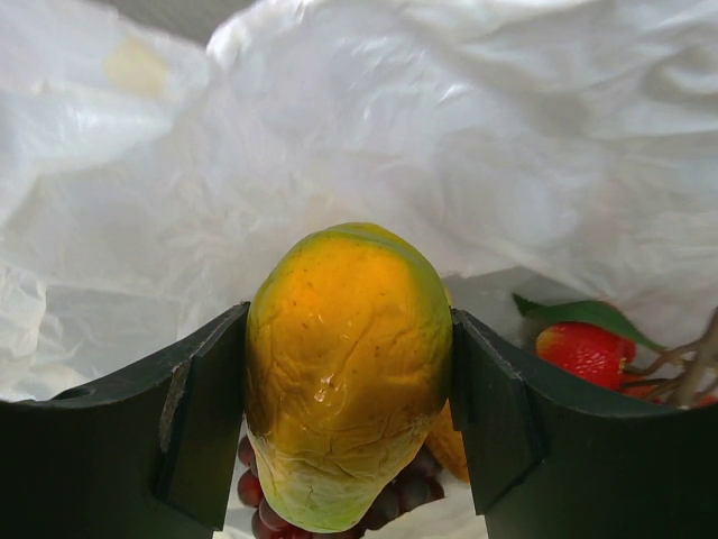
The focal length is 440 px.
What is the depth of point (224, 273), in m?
0.298
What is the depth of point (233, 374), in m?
0.116
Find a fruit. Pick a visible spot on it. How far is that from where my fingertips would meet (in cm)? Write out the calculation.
Where the fingertips would meet: pixel (352, 322), depth ~ 14.9 cm
Fruit: pixel (350, 319), depth ~ 10.1 cm
Ahead = object depth - fingertip depth = 10.1 - 14.9 = -4.8 cm
Right of the fingertips ~ 0.0 cm
Down from the fingertips ~ -0.6 cm
Total distance = sqrt(ahead**2 + right**2 + down**2) = sqrt((-4.8)**2 + 0.0**2 + (-0.6)**2) = 4.8 cm
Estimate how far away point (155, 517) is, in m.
0.077
